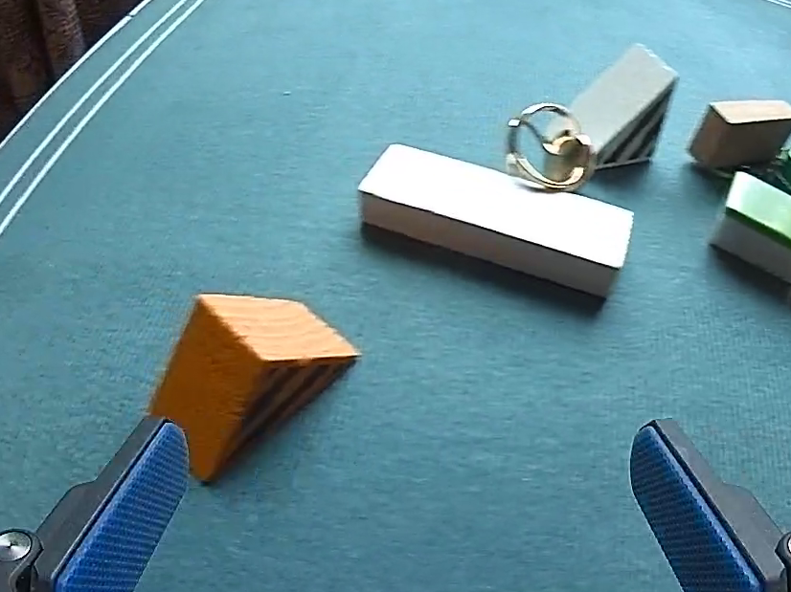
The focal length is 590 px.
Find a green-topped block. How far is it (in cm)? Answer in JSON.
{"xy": [769, 226], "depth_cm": 18.4}
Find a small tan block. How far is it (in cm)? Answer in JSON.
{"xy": [740, 130], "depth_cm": 21.4}
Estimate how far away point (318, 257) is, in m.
0.197
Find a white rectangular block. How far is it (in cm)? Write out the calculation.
Pixel: (491, 221)
Edge pixels: (364, 177), (624, 258)
Size in the image = sqrt((624 - 364)**2 + (258 - 177)**2) = 272 px
Actual size ~ 9.1 cm
Distance = focal length * actual size / size in the image = 590 * 9.1 / 272 = 19.7 cm
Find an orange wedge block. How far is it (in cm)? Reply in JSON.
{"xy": [252, 379], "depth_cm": 13.6}
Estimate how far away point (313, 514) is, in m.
0.137
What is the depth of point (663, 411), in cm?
15.7
